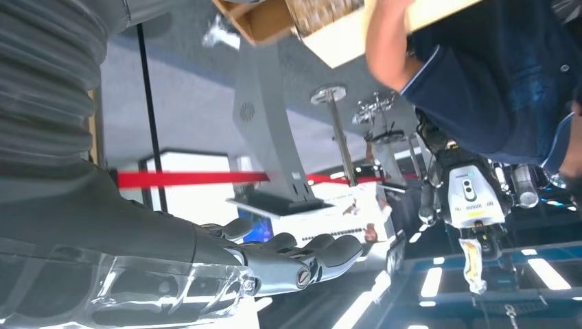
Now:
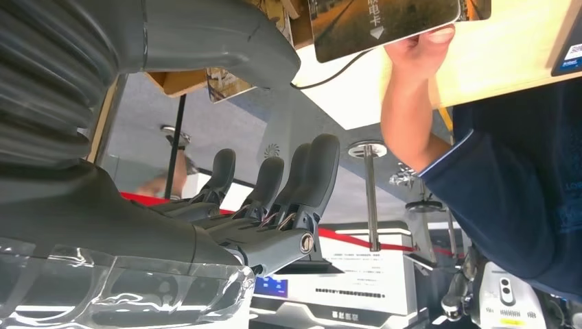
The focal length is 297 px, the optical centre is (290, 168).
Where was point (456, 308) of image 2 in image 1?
[431, 216]
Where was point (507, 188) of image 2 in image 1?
[470, 86]
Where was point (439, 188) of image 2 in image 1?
[420, 98]
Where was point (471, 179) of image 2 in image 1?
[443, 85]
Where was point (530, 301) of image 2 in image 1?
[488, 193]
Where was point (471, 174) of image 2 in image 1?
[443, 81]
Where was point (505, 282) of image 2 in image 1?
[467, 183]
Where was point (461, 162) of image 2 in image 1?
[434, 73]
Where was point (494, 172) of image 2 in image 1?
[459, 76]
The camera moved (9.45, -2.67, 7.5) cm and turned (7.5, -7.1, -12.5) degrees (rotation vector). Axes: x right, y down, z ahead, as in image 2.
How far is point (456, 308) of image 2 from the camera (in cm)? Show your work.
Match in image 1: (431, 216)
Lens distortion: small
Without the rotation = (431, 216) rotated by (-7.5, 7.1, 12.5) degrees = (465, 299)
Disparity in x = 465 − 456 = 9 px, too small to triangulate
Estimated depth ≈ 166.5 cm
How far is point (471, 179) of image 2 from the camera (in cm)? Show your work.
Match in image 1: (443, 85)
Lens distortion: small
Without the rotation = (443, 85) rotated by (-7.5, 7.1, 12.5) degrees = (500, 161)
Disparity in x = 500 − 471 = 29 px
Pixels from centre = 500 − 290 = 210 px
Depth = (focal length × move right − pixels from centre × move ahead) ÷ disparity = (297 × 9.45 − 210 × 7.5) ÷ 29 = (2806.65 − 1575) ÷ 29 = 1231.65 ÷ 29 = 42.5 cm
